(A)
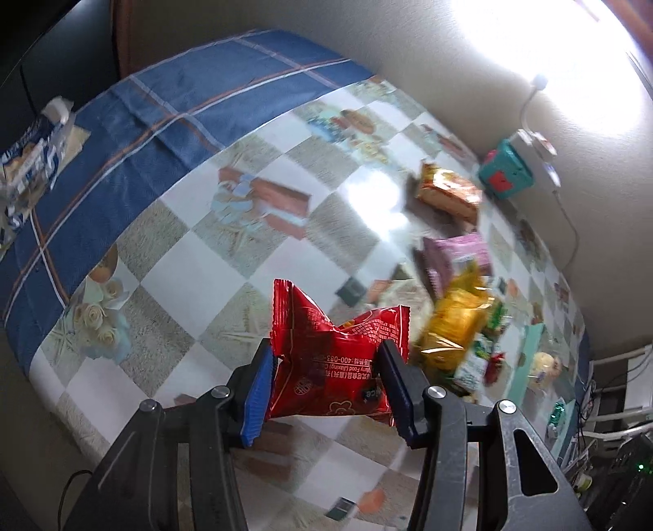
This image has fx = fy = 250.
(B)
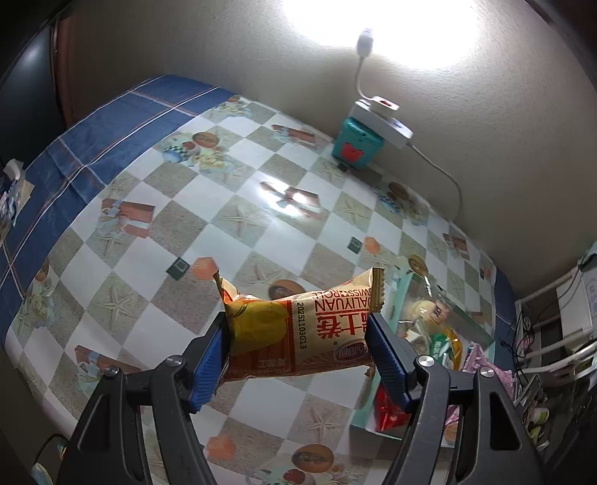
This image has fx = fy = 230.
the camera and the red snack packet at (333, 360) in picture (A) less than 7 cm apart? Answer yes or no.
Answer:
no
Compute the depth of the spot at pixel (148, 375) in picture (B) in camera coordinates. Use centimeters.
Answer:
6.2
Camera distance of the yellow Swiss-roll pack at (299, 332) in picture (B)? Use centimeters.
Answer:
9.5
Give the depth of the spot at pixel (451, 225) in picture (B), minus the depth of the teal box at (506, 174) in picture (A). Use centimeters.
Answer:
14.3
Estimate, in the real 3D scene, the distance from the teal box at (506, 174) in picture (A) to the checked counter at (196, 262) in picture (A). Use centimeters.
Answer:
45.7
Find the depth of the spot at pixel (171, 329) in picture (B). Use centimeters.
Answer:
20.7
